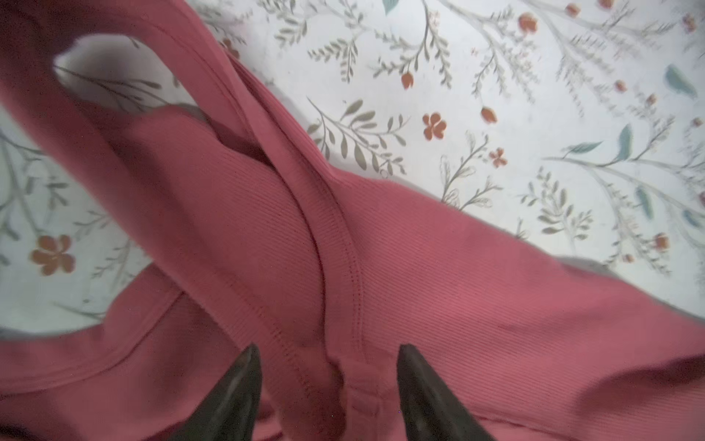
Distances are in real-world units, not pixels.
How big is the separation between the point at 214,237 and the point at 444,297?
0.115 metres

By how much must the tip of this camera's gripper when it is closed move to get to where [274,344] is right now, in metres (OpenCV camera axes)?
(-0.024, 0.000, 0.013)

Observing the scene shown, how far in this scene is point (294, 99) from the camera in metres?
0.139

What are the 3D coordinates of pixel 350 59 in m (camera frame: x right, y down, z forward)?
(0.010, -0.089, 0.147)

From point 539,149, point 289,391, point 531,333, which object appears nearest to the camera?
point 289,391

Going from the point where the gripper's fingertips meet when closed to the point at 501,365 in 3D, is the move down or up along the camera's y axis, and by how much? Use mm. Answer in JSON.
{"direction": "down", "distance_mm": 20}

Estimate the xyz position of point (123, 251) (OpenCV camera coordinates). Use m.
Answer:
(-0.100, 0.015, 0.118)

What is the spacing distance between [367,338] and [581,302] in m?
0.122

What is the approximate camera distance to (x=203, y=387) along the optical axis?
10.9 cm

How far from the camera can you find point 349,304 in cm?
11.9

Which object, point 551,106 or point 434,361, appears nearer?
point 434,361

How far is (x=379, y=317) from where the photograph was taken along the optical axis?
0.121m

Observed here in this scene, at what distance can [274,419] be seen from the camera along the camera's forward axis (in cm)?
10.8

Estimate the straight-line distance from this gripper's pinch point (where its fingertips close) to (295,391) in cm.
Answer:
2.8

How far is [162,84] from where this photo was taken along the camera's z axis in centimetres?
12.9

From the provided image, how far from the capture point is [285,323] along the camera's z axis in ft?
0.371

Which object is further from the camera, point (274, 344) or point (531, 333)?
point (531, 333)

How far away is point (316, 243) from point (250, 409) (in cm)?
6.5

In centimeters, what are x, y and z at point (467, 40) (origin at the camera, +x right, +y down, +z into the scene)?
(8.9, -10.9, 16.1)

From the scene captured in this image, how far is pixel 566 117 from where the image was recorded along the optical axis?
0.166m

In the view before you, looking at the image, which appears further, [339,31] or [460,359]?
[339,31]

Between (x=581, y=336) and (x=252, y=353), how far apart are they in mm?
172

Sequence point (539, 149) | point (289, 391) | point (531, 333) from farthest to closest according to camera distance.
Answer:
point (539, 149)
point (531, 333)
point (289, 391)

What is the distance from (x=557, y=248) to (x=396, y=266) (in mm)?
113

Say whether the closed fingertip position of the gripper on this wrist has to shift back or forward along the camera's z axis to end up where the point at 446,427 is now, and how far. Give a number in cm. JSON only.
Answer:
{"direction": "back", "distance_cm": 3.6}

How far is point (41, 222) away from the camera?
4.50 inches

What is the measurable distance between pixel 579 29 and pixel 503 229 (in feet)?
0.504
